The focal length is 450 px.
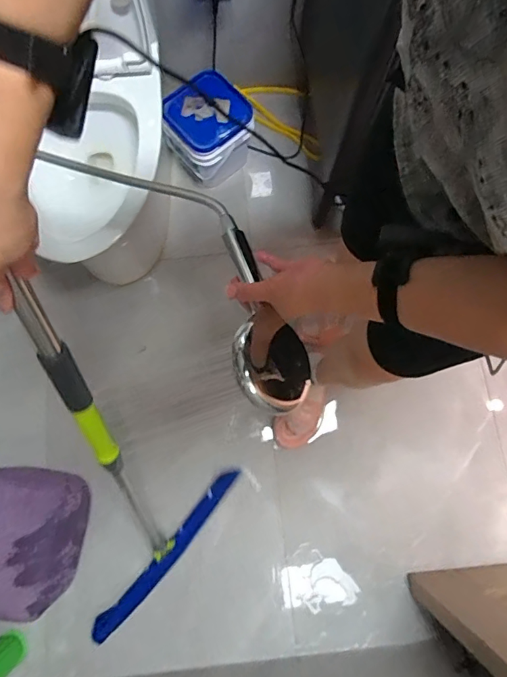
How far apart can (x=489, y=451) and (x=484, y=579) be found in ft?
1.065

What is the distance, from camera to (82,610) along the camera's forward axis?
115.5cm

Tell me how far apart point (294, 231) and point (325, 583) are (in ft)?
3.225

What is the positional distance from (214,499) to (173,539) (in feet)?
0.465

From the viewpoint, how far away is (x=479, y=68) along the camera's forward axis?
224 millimetres

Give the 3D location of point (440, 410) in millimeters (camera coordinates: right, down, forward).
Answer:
(531, 203, 1289)

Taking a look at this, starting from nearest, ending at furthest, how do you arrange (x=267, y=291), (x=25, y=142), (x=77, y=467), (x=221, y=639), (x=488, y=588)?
(x=25, y=142), (x=267, y=291), (x=488, y=588), (x=221, y=639), (x=77, y=467)

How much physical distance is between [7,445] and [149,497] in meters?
0.453

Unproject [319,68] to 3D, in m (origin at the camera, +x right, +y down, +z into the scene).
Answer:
(0.228, -0.941, 1.503)

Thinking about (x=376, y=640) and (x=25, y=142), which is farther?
(x=376, y=640)

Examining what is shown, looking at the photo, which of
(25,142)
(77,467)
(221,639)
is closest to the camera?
(25,142)

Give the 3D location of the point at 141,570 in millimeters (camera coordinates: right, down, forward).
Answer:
(-291, 597, 1184)

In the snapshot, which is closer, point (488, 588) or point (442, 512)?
point (488, 588)

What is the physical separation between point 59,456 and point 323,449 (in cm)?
76.5

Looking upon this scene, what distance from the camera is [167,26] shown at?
1220mm

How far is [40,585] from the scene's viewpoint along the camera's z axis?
3.169 feet

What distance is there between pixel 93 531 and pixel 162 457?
0.825 ft

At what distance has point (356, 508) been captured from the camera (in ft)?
4.123

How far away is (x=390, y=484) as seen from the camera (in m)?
1.271

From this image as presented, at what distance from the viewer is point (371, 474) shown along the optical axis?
1.279 metres

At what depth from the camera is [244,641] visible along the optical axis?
1.144m

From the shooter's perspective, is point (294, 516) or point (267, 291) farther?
point (294, 516)

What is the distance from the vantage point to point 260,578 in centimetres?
119.1
